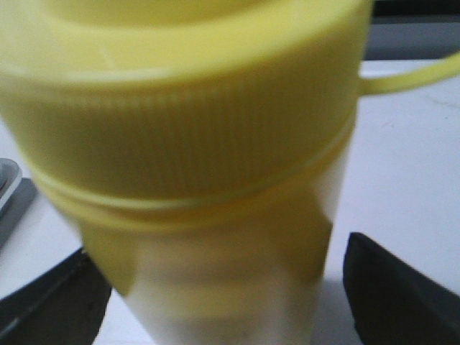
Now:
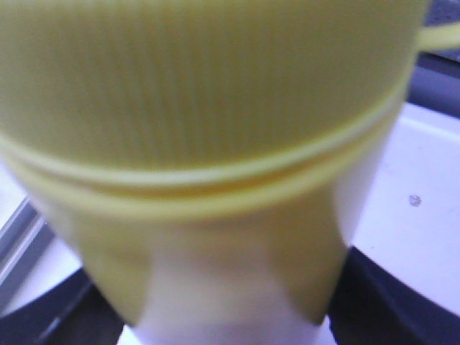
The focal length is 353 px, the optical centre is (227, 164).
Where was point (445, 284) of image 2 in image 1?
[398, 181]
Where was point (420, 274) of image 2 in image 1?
[371, 179]
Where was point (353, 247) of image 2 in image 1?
on the gripper
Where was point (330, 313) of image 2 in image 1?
on the gripper
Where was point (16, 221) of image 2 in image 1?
out of view
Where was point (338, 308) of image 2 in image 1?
on the gripper
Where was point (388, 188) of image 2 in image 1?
hidden
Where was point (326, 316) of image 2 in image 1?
on the gripper
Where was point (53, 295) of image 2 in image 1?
on the gripper
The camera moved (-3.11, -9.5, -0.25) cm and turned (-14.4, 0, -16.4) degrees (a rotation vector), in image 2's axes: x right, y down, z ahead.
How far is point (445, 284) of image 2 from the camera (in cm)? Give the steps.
Match in image 1: (398, 181)
Lens distortion: small
Corrected for the turn = (398, 181) rotated by (14.4, 0, 16.4) degrees = (399, 141)
Parallax in y = 141 − 284 = -143 px
Pixels from centre = 141 − 164 = -23 px
Depth = (focal length × move down − pixels from centre × move ahead) ÷ parallax = (353 × (-9.5) − (-23) × (-0.25)) ÷ (-143) = (-3353.5 − 5.75) ÷ (-143) = -3359.25 ÷ (-143) = 23.5 cm
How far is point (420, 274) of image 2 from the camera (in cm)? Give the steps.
Match in image 1: (371, 179)
Lens distortion: small
Corrected for the turn = (371, 179) rotated by (14.4, 0, 16.4) degrees = (374, 131)
Parallax in y = 131 − 274 = -143 px
Pixels from centre = 131 − 164 = -33 px
Depth = (focal length × move down − pixels from centre × move ahead) ÷ parallax = (353 × (-9.5) − (-33) × (-0.25)) ÷ (-143) = (-3353.5 − 8.25) ÷ (-143) = -3361.75 ÷ (-143) = 23.5 cm
